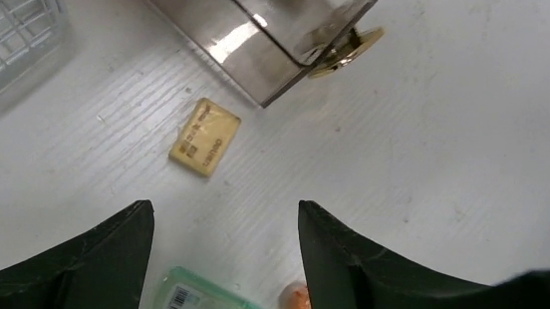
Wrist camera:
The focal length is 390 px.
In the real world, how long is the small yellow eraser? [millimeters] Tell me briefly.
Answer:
It's 33 mm long.
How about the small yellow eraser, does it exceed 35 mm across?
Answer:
no
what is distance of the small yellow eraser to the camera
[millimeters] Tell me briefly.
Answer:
It's about 184 mm away.
